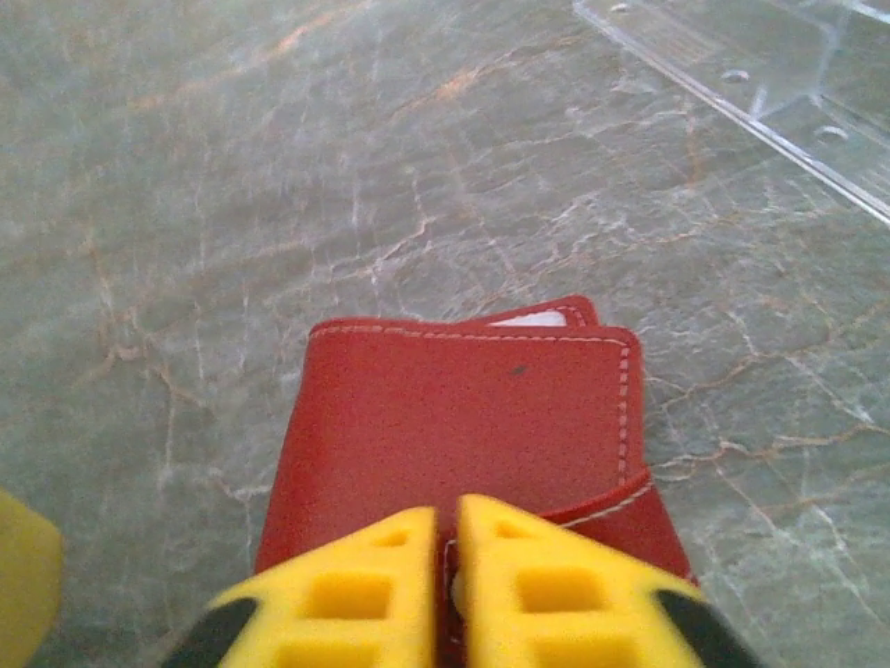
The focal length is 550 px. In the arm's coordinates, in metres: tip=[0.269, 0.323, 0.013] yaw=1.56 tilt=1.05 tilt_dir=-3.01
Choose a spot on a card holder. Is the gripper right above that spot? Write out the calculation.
Card holder: at (466, 411)
Spot straight below the gripper: (453, 534)
Error right in the image ≈ 0.001 m
Error up in the image ≈ 0.028 m
Image right, in the arm's axes = (cos(yaw), sin(yaw)) = (cos(1.56), sin(1.56)) = (0.011, 1.000)
Image up, in the arm's axes = (-sin(yaw), cos(yaw)) = (-1.000, 0.011)
Move = error right × image right + error up × image up = 0.001 × (0.011, 1.000) + 0.028 × (-1.000, 0.011) = (-0.028, 0.001) m
Goal = tip + move = (0.269, 0.323) + (-0.028, 0.001) = (0.241, 0.324) m
Length of the move = √((-0.028)² + 0.001²) = 0.028 m
Lined up (within 0.02 m)? 0.028 ≥ 0.02, so no
